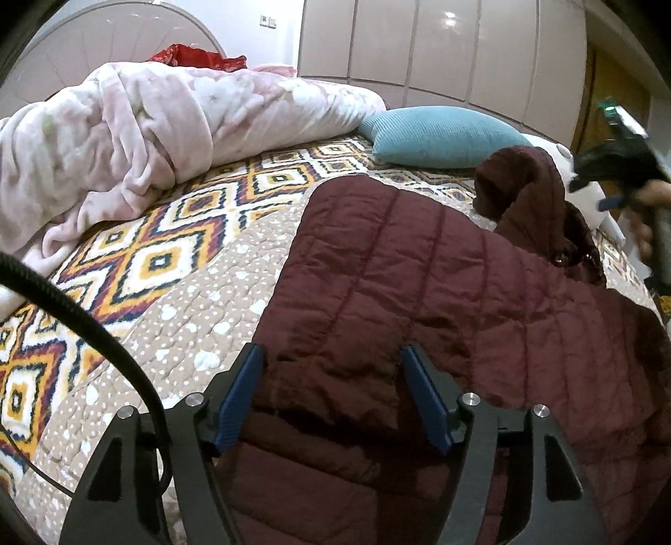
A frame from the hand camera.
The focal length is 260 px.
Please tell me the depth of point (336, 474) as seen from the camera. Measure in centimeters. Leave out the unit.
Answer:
8.6
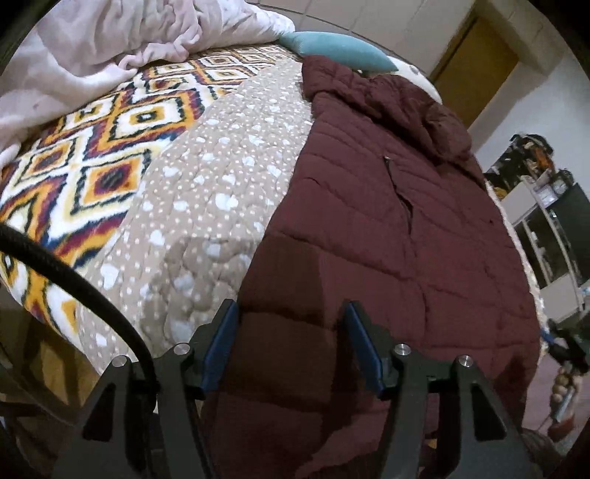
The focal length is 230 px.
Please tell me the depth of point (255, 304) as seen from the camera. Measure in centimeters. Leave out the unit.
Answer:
11.6
